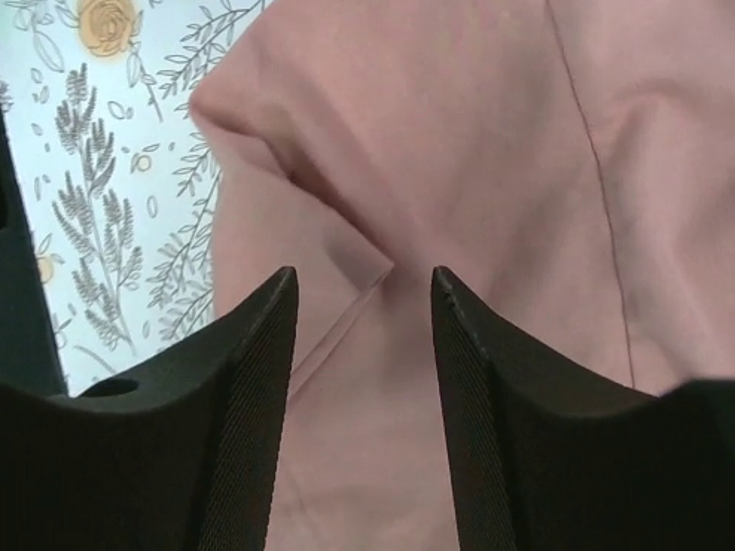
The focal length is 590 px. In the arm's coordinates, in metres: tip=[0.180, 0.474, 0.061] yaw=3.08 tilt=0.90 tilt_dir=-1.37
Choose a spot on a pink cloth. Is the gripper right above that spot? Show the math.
Pink cloth: pixel (551, 72)
Going straight down, the gripper lands at: (398, 265)
Offset right in the picture ≈ 0.045 m
Offset up in the picture ≈ 0.058 m
Picture right, in the arm's axes = (cos(yaw), sin(yaw)) = (cos(3.08), sin(3.08)) = (-0.998, 0.062)
Picture up, in the arm's axes = (-sin(yaw), cos(yaw)) = (-0.062, -0.998)
Move = offset right × picture right + offset up × picture up = 0.045 × (-0.998, 0.062) + 0.058 × (-0.062, -0.998) = (-0.049, -0.055) m
Target = tip + move = (0.180, 0.474) + (-0.049, -0.055) = (0.131, 0.419) m
Length of the move = √((-0.049)² + (-0.055)²) = 0.074 m
Lined up (within 0.02 m)? 0.074 ≥ 0.02, so no
